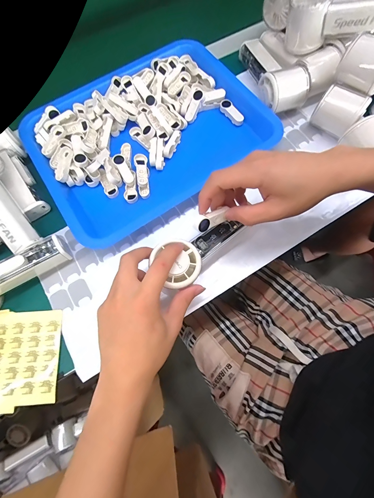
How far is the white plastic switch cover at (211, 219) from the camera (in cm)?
26.6
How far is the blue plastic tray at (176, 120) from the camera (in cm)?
38.0
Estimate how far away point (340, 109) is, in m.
0.334
